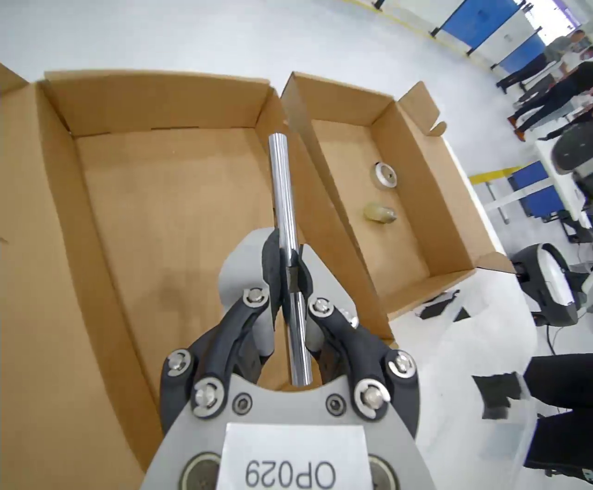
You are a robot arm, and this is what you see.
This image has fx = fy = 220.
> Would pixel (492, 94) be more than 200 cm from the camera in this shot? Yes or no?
Yes
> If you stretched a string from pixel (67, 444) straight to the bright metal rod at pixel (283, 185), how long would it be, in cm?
19.3 cm
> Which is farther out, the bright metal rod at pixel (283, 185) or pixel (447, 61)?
Pixel (447, 61)
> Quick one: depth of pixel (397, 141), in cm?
38.5 cm
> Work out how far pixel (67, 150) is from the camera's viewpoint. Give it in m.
0.181 m
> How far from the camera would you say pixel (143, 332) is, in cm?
18.3 cm
